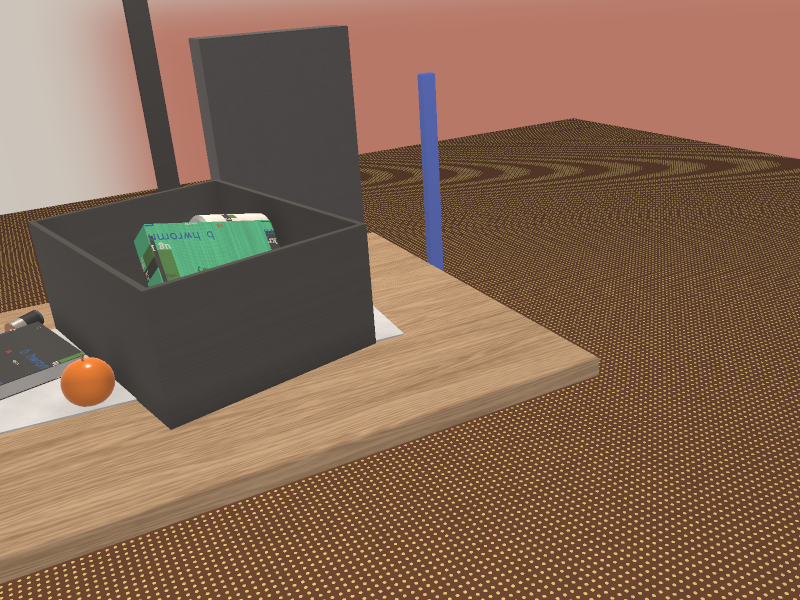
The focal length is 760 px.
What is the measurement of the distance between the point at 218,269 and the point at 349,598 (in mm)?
1095

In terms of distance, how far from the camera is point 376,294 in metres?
1.200

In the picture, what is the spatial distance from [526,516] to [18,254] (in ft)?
11.202

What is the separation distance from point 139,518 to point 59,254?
434 millimetres

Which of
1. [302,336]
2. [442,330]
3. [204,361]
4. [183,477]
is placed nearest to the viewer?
[183,477]

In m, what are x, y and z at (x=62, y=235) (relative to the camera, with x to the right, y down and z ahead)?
(-0.493, -0.094, 1.113)

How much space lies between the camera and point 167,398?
85.1cm

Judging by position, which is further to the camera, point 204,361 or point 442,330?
point 442,330

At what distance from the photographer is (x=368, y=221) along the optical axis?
14.270 feet

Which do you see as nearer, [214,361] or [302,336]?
[214,361]

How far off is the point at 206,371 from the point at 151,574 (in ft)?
3.757

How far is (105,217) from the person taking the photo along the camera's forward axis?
1147 millimetres

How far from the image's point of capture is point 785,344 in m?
2.663

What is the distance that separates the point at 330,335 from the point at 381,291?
244mm

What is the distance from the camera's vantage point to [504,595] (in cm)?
167.0

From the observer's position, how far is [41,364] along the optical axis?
39.03 inches

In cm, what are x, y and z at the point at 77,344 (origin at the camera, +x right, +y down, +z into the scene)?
(-45.6, 6.3, 107.7)

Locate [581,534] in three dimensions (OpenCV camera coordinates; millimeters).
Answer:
(437, 565, 1834)

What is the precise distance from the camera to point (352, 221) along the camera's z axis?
38.80 inches

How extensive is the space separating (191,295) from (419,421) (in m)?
0.289

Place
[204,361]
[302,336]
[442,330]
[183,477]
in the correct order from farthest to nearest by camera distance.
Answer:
[442,330] → [302,336] → [204,361] → [183,477]

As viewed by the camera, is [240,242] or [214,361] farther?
[240,242]

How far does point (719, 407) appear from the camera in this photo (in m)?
2.315
